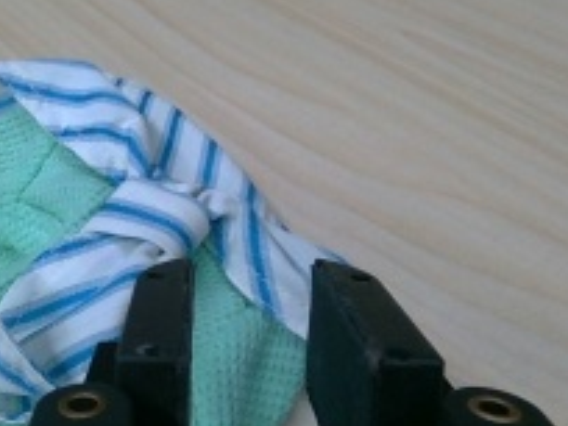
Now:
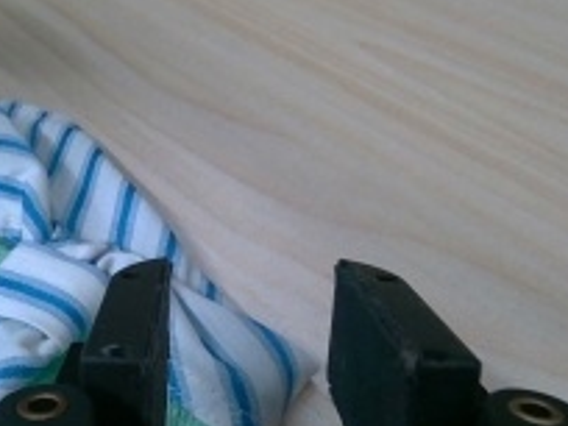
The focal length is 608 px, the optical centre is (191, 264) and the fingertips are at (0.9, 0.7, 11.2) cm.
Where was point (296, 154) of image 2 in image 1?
[351, 123]
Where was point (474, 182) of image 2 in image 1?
[509, 153]
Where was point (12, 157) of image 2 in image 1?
[114, 107]
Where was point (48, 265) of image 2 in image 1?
[156, 196]
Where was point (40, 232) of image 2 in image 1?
[144, 170]
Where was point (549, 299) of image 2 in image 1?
out of view
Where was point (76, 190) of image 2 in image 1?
[163, 142]
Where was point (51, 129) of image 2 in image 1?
[130, 92]
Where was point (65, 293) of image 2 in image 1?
[175, 218]
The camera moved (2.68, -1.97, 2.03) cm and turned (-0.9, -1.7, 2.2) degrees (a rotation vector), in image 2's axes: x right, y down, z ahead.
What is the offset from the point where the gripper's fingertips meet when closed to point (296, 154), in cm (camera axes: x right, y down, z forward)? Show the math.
Match in image 1: (351, 123)
Lens distortion: small
Corrected for the turn = (351, 123) rotated by (0.9, 1.7, -2.2) degrees = (365, 105)
Disparity in x = 365 - 296 = 69 px
Pixels from centre = 365 - 191 = 174 px
Depth = (focal length × move right - pixels from centre × move ahead) / disparity = (608 × 2.68 - 174 × 2.03) / 69 = (1629.44 - 353.22) / 69 = 1276.22 / 69 = 18.5 cm
Right of the camera = (x - centre x) × depth / focal length = (296 - 191) × 18.5 / 608 = 3.2 cm
Down from the camera = (y - centre y) × depth / focal length = (154 - 264) × 18.5 / 608 = -3.3 cm
Offset = (right, down, depth) - fingertips = (3.2, -3.3, 18.5) - (0.9, 0.7, 11.2) = (2.3, -4.0, 7.3) cm
Between the fingers? no
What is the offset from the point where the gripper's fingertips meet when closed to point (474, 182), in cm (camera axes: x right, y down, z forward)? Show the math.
Match in image 1: (509, 153)
Lens distortion: small
Corrected for the turn = (509, 153) rotated by (0.9, 1.7, -2.2) degrees = (529, 128)
Disparity in x = 529 - 474 = 55 px
Pixels from centre = 529 - 191 = 338 px
Depth = (focal length × move right - pixels from centre × move ahead) / disparity = (608 × 2.68 - 338 × 2.03) / 55 = (1629.44 - 686.14) / 55 = 943.3 / 55 = 17.2 cm
Right of the camera = (x - centre x) × depth / focal length = (474 - 191) × 17.2 / 608 = 8.0 cm
Down from the camera = (y - centre y) × depth / focal length = (182 - 264) × 17.2 / 608 = -2.3 cm
Offset = (right, down, depth) - fingertips = (8.0, -2.3, 17.2) - (0.9, 0.7, 11.2) = (7.1, -3.0, 6.0) cm
Between the fingers? no
